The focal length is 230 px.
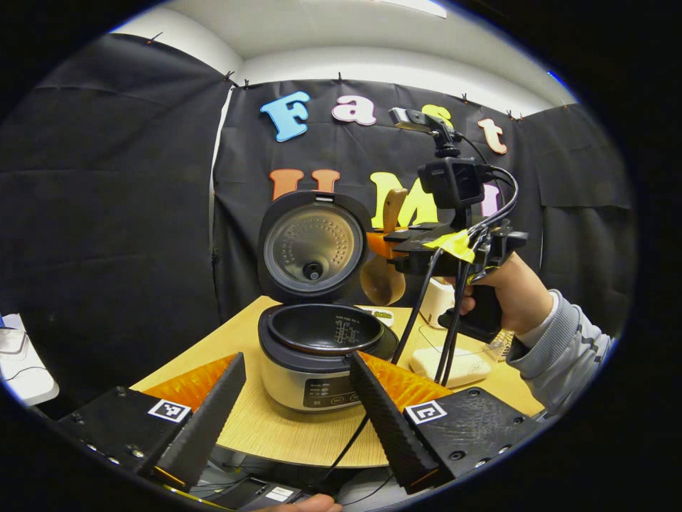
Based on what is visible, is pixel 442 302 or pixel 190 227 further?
pixel 190 227

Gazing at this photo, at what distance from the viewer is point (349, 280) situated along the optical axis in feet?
1.53

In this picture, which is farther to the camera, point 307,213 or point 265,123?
point 265,123

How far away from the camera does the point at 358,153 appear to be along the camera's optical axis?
3.252 feet

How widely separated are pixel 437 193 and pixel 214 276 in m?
1.09

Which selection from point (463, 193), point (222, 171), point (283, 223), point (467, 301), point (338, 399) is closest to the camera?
point (463, 193)

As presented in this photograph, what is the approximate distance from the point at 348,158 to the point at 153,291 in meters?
1.10

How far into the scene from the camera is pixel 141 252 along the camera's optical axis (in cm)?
61.3

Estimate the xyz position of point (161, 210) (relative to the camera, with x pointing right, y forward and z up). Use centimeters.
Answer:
(-71.0, 68.1, 21.8)

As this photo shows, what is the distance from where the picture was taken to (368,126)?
38.20 inches

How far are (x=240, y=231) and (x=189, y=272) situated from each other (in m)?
0.32

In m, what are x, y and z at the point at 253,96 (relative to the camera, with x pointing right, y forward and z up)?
(-0.450, 0.911, 1.048)

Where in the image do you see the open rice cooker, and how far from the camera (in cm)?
(319, 355), 28.5 cm

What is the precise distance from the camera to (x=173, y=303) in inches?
29.69

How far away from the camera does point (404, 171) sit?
1.01m

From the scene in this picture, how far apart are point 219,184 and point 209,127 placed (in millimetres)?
365

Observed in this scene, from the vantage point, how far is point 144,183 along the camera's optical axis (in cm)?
58.7

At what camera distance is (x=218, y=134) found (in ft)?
2.95
